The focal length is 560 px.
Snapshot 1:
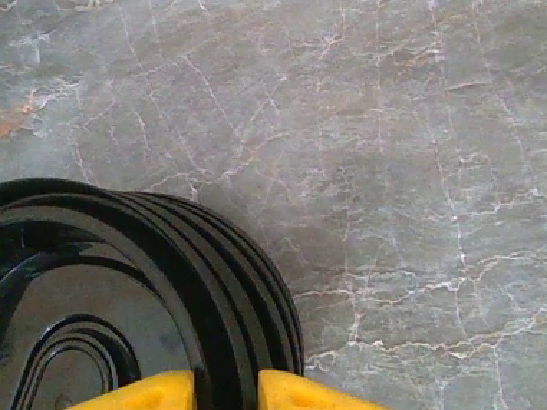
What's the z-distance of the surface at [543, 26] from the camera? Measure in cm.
Looks like 16.2cm.
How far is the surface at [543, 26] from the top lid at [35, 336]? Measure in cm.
Roughly 15.7cm in a straight line.
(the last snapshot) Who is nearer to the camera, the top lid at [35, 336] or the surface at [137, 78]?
That would be the top lid at [35, 336].
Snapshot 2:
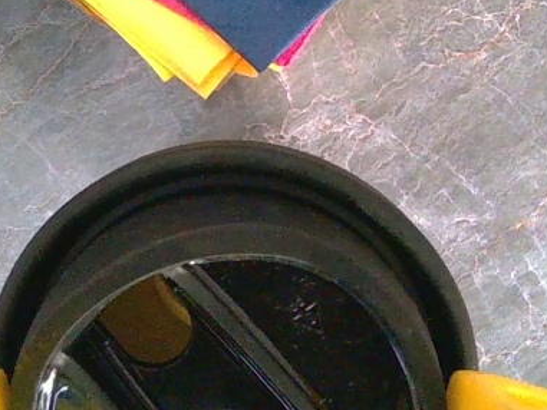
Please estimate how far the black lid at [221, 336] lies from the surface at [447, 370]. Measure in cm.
4.2cm
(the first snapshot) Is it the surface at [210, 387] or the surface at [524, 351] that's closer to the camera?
The surface at [210, 387].
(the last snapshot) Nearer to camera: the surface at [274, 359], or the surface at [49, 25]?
The surface at [274, 359] is nearer.
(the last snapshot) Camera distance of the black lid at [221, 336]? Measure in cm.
The depth is 9.2cm.
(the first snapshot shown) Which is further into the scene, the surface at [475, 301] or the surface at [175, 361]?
The surface at [475, 301] is further.
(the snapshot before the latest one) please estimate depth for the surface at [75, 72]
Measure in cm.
Estimated at 18.1cm.
